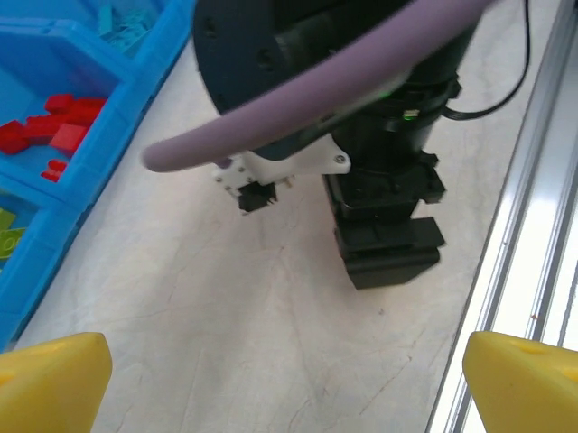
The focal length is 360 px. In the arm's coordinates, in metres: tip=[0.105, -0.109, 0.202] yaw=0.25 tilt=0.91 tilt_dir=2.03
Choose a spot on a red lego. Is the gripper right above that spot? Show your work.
Red lego: at (67, 140)
Where the gripper would land: (352, 370)
Offset right in the picture ≈ -0.295 m
Offset up in the picture ≈ 0.240 m
Picture right, in the arm's axes = (cos(yaw), sin(yaw)) = (cos(0.25), sin(0.25)) = (0.969, 0.247)
Picture up, in the arm's axes = (-sin(yaw), cos(yaw)) = (-0.247, 0.969)
Move = offset right × picture right + offset up × picture up = -0.295 × (0.969, 0.247) + 0.240 × (-0.247, 0.969) = (-0.345, 0.160) m
New position = tip + move = (0.105, -0.109) + (-0.345, 0.160) = (-0.240, 0.051) m
Length of the move = √((-0.345)² + 0.160²) = 0.380 m
Lined up (within 0.02 m)? 0.380 ≥ 0.02, so no
